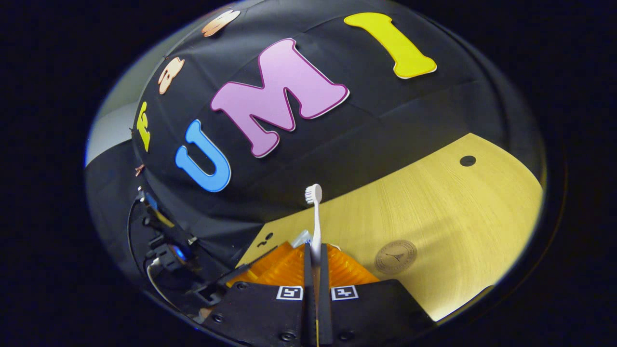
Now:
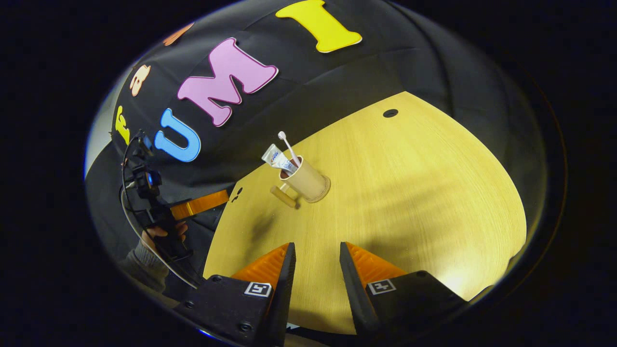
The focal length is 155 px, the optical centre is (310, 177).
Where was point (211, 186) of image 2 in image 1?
[235, 223]
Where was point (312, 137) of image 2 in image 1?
[372, 187]
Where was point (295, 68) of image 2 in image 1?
[367, 93]
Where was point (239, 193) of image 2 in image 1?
[268, 239]
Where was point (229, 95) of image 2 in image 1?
[280, 116]
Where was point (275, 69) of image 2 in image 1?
[346, 90]
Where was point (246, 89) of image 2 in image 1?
[303, 112]
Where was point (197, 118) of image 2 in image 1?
[231, 140]
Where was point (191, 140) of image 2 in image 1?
[220, 167]
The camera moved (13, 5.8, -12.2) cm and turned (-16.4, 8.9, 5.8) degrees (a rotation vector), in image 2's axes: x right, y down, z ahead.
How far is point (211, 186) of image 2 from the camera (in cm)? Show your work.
In image 1: (235, 223)
Lens distortion: too large to triangulate
Estimated depth ≈ 90.8 cm
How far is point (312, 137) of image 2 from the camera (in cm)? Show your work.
In image 1: (372, 187)
Lens distortion: too large to triangulate
Estimated depth ≈ 63.2 cm
